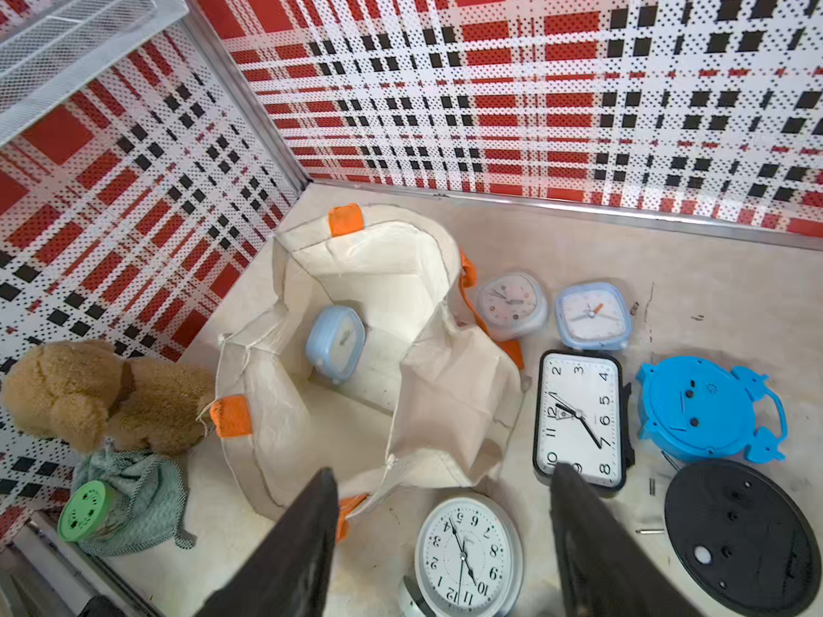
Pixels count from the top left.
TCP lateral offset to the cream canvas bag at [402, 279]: Left 0.052 m
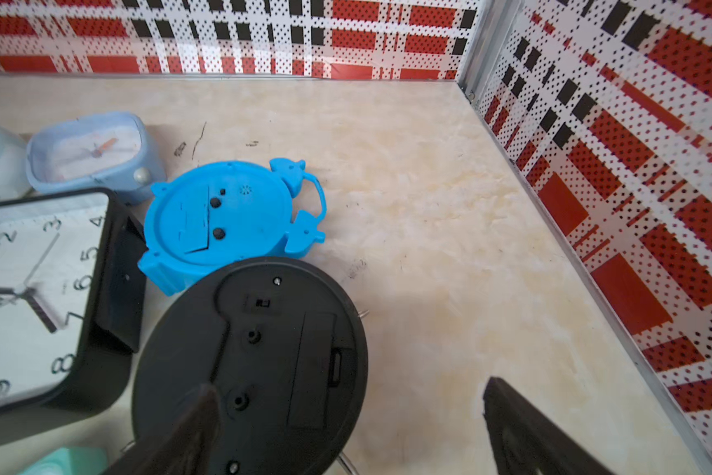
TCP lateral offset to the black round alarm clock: Left 0.049 m
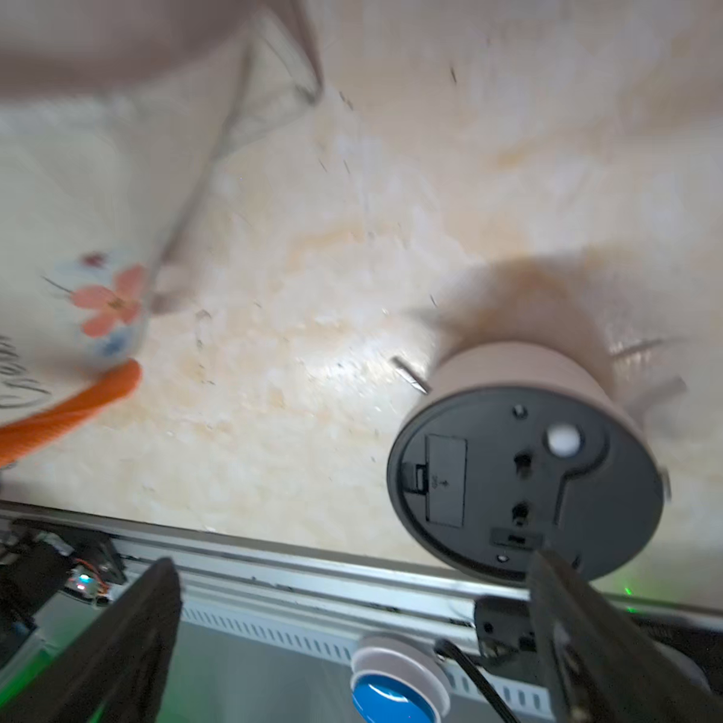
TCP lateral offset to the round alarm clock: Right 0.076 m
